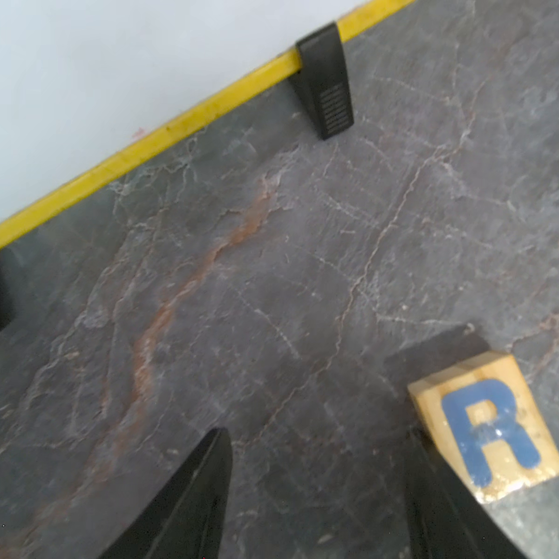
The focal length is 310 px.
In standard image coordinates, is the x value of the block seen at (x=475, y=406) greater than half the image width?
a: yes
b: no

a

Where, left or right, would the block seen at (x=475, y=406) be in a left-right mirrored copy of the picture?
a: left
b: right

a

